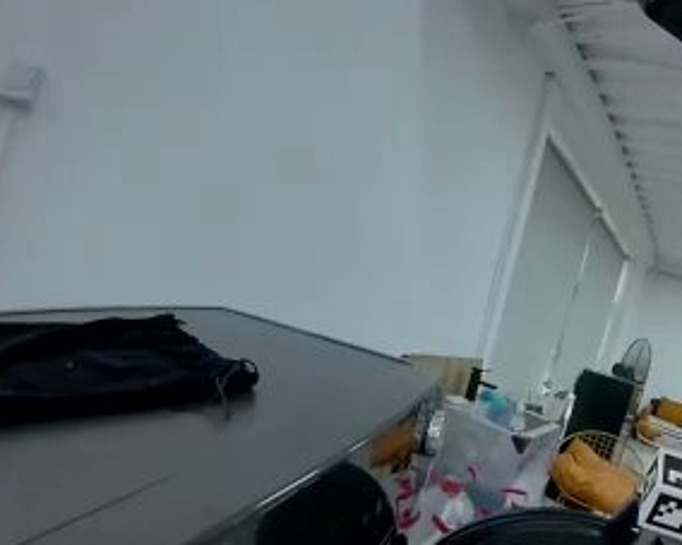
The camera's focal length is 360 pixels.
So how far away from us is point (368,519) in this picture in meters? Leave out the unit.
0.26
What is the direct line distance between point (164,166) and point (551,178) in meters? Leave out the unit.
2.51
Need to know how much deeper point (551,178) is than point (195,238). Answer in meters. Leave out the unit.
1.46
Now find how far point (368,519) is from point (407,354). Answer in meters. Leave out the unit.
1.31
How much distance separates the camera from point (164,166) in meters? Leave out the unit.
0.94
